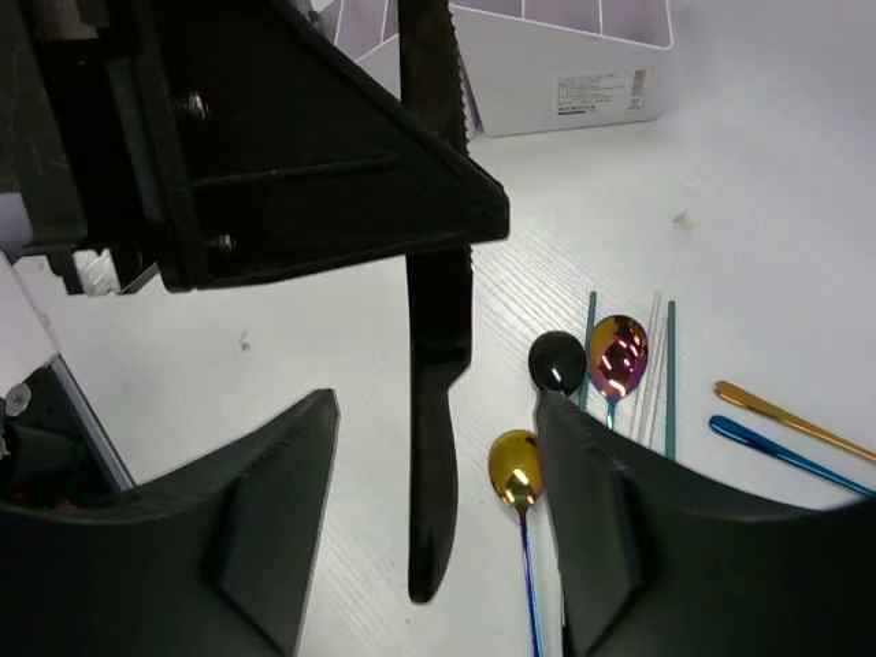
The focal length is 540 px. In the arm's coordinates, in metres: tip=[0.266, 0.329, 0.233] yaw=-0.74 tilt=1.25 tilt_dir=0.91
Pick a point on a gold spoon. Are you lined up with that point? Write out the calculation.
Gold spoon: pixel (515, 475)
Going straight down, the gripper lands at: (517, 483)
Error right in the picture ~ -0.002 m
Error up in the picture ~ 0.005 m
Picture right, in the arm's axes = (cos(yaw), sin(yaw)) = (cos(-0.74), sin(-0.74)) = (0.738, -0.674)
Picture up, in the arm's axes = (-sin(yaw), cos(yaw)) = (0.674, 0.738)
Move = error right * picture right + error up * picture up = -0.002 * (0.738, -0.674) + 0.005 * (0.674, 0.738) = (0.002, 0.005) m
Target = tip + move = (0.266, 0.329) + (0.002, 0.005) = (0.268, 0.334) m
Length of the move = sqrt(0.002**2 + 0.005**2) = 0.005 m
Lined up (within 0.02 m)? 0.005 < 0.02, so yes
